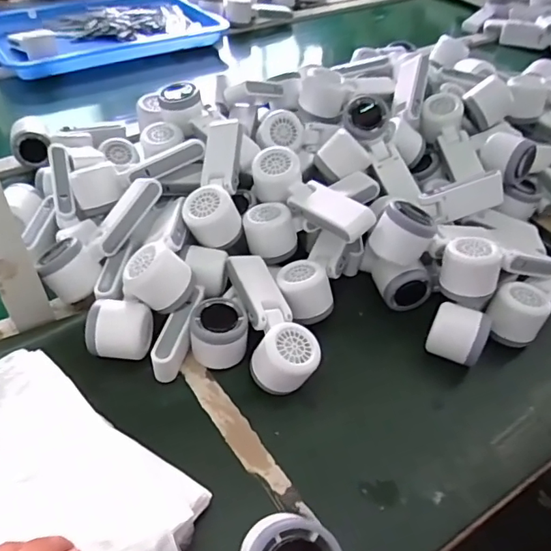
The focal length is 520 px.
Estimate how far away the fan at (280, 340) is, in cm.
55.0
